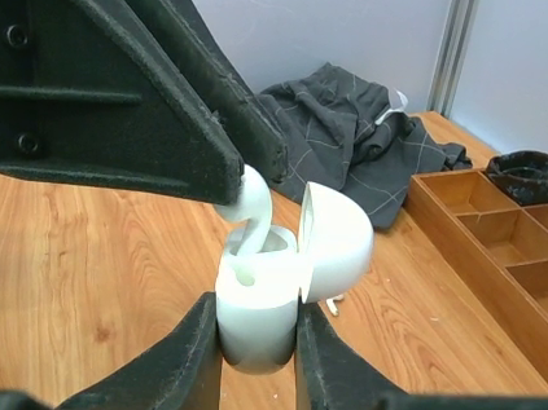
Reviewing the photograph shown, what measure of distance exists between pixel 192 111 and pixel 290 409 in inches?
12.43

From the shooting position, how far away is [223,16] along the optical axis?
711mm

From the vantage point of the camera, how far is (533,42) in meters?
0.72

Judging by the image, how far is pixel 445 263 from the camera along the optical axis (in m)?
0.54

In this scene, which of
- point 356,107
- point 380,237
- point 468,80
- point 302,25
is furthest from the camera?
point 468,80

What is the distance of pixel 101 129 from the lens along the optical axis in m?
0.14

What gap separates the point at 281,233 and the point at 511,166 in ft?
1.82

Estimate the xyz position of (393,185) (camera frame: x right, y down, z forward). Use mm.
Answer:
(151, -24, 638)

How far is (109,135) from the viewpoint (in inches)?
5.47

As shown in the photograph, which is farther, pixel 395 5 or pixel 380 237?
pixel 395 5

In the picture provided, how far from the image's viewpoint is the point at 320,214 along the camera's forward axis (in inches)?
4.83

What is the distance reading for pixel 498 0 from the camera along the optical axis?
0.76 metres

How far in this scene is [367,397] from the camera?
74 millimetres

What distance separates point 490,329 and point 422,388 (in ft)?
0.35

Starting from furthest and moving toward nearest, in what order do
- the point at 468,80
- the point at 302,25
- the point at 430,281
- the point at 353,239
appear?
the point at 468,80 > the point at 302,25 > the point at 430,281 > the point at 353,239

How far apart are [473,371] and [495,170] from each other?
0.27m

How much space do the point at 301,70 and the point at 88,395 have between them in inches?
29.92

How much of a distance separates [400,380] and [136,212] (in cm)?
35.2

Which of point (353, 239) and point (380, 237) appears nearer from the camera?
point (353, 239)

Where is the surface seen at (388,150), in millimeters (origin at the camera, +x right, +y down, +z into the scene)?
(149, -70, 664)

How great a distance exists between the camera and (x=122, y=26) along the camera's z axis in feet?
0.42

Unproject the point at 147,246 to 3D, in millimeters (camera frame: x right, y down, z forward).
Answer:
(-136, 45, 542)

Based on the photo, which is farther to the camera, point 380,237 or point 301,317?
point 380,237
